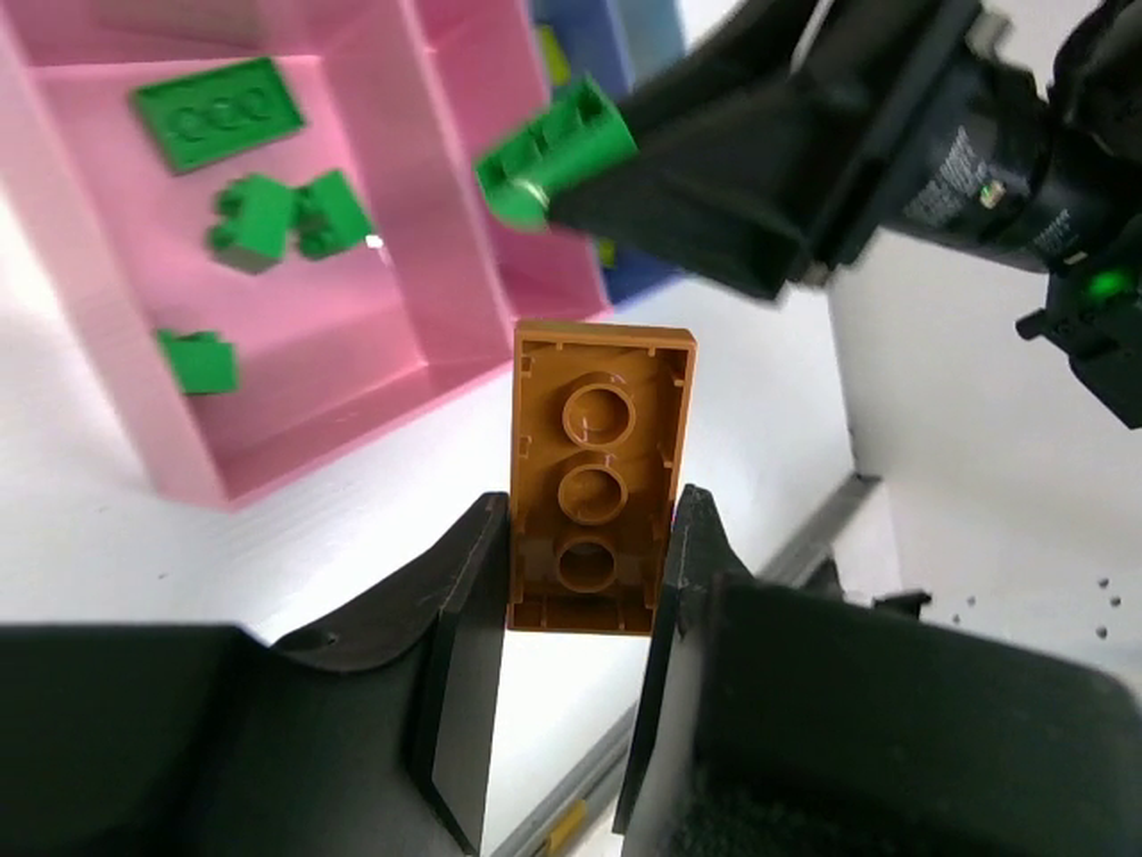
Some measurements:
**A vertical partition drawn in the image halfway between the orange lego at (x=600, y=402) and the green brick at (x=204, y=361) splits the picture in two. Which part holds the green brick at (x=204, y=361): left or right?**
left

**A person stands in front of the camera, facing it. Which of their hands, right or left, is farther from the green brick at (x=204, y=361)?**
left

**If I stand where the camera is, which way do I move my hand to go from the orange lego at (x=600, y=402) to the green lego at (x=204, y=116), right or left?**
left

**Rotate the picture 90 degrees anticlockwise: which edge, top or bottom, is the green lego at (x=204, y=116) now closer to?**
bottom

